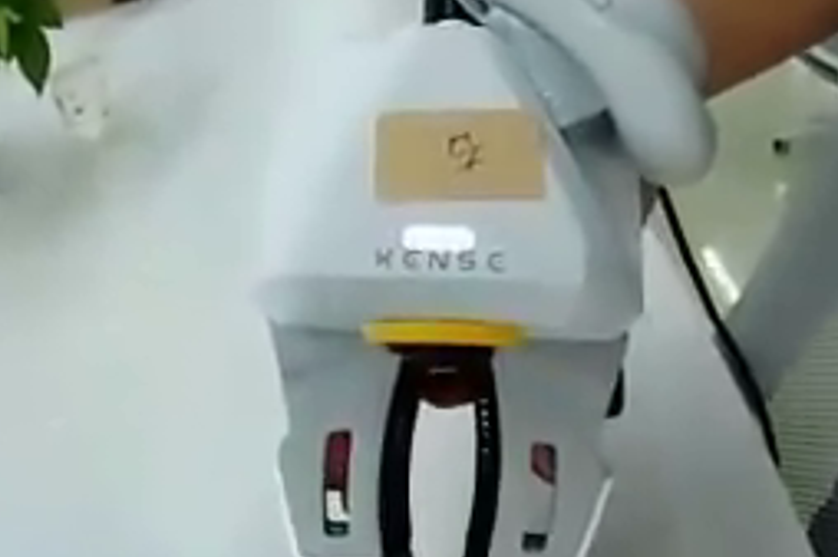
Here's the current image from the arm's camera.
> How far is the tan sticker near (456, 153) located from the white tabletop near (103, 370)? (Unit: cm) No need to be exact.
~33 cm.
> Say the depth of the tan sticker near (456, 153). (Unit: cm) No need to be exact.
~10 cm.
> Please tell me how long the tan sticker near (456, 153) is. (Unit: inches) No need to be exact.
~1 in.
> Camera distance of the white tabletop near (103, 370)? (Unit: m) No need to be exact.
~0.38 m.
